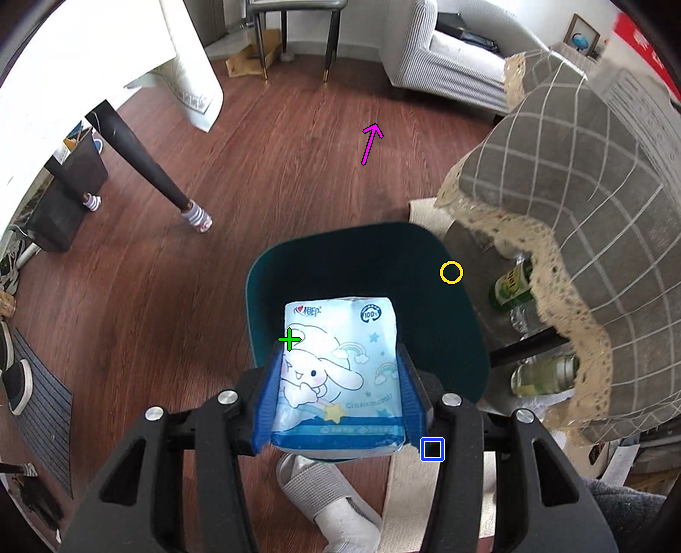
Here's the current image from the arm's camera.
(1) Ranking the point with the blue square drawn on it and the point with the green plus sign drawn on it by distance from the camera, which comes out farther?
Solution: The point with the green plus sign drawn on it is deeper.
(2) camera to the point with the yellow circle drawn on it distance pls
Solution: It's roughly 274 millimeters from the lens.
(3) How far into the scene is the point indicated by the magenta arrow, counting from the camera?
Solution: Looks like 807 millimeters.
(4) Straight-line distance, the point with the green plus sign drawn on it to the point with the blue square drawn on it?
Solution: They're about 77 millimeters apart.
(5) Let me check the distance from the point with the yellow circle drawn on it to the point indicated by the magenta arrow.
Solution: Best guess: 765 millimeters.
